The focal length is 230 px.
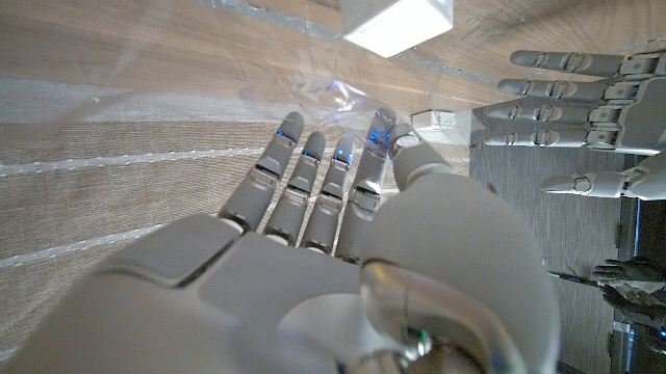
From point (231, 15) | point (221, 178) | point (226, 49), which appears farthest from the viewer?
point (221, 178)

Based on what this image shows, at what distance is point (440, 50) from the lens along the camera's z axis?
0.313 metres

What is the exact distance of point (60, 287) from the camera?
30.6 centimetres

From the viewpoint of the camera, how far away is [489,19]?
0.247 metres

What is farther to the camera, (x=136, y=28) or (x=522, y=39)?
(x=522, y=39)

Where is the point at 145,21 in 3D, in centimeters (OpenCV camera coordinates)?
(-16.3, -14.1, 20.5)

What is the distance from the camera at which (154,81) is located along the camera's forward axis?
1.089 ft

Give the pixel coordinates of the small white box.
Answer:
(401, 24)

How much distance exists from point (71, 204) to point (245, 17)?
0.328m

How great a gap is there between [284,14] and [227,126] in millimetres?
255

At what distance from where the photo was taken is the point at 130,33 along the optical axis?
0.725 ft

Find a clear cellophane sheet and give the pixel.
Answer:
(335, 94)

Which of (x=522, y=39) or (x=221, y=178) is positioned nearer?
(x=522, y=39)

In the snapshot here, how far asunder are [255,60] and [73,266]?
1.158ft

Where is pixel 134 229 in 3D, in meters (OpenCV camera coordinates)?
(-0.291, 0.051, 0.346)

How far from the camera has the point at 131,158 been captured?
341mm

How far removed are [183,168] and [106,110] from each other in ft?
0.379

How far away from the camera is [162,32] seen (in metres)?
0.224

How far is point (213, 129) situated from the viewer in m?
0.405
